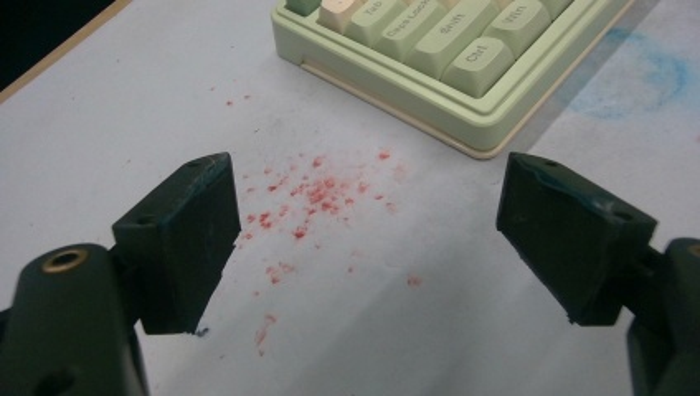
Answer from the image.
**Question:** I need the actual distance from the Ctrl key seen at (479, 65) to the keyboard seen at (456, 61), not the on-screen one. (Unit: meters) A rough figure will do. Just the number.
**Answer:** 0.01

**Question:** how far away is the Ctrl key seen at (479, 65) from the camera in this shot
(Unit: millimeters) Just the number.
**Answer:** 130

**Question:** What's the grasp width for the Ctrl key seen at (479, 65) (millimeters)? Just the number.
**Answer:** 22

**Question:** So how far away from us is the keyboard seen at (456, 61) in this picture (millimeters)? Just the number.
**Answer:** 134

